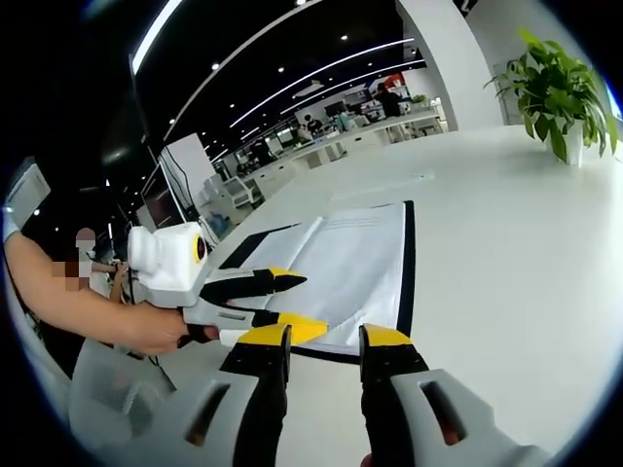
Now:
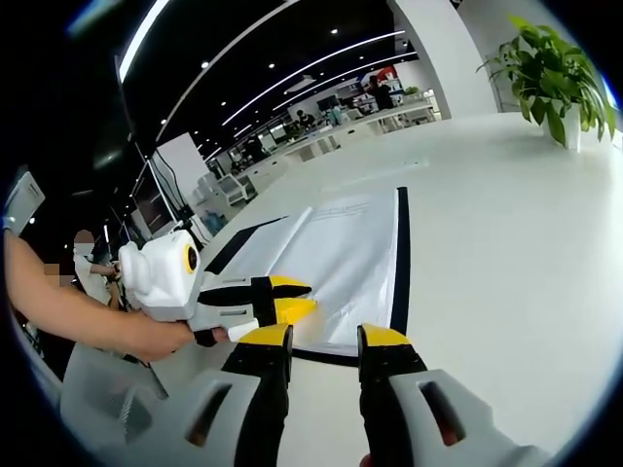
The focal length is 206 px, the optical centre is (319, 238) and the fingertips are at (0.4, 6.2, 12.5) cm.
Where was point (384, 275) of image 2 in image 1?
[391, 283]
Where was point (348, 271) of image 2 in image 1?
[356, 279]
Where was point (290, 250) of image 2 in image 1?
[302, 257]
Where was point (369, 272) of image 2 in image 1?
[378, 281]
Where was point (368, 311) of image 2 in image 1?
[377, 316]
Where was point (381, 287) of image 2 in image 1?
[390, 295]
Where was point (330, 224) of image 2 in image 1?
[340, 233]
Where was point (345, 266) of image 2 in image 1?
[354, 274]
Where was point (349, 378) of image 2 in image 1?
[351, 377]
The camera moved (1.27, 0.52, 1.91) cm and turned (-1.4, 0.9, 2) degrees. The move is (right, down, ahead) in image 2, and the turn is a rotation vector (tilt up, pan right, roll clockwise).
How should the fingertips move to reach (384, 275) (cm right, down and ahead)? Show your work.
In image 1: (391, 283)
Lens distortion: small
Corrected for the turn = (391, 283) rotated by (1.4, -0.9, -2) degrees = (388, 275)
Parallax in x = 388 - 384 = 4 px, too small to triangulate
Depth by eye: about 19.9 cm
Right of the camera: about 6.5 cm
Down from the camera: about 3.8 cm
From the fingertips = (right, down, depth) - fingertips = (6.5, 3.8, 19.9) - (0.4, 6.2, 12.5) = (6.1, -2.4, 7.4) cm
Would the fingertips close on that exact spot? no
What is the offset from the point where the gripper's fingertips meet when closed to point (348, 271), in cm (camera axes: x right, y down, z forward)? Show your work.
In image 1: (356, 279)
Lens distortion: small
Corrected for the turn = (356, 279) rotated by (1.4, -0.9, -2) degrees = (354, 272)
Parallax in x = 354 - 348 = 6 px, too small to triangulate
Depth by eye: about 23.3 cm
Right of the camera: about 3.2 cm
Down from the camera: about 3.9 cm
From the fingertips = (right, down, depth) - fingertips = (3.2, 3.9, 23.3) - (0.4, 6.2, 12.5) = (2.8, -2.3, 10.8) cm
Would the fingertips close on that exact spot? no
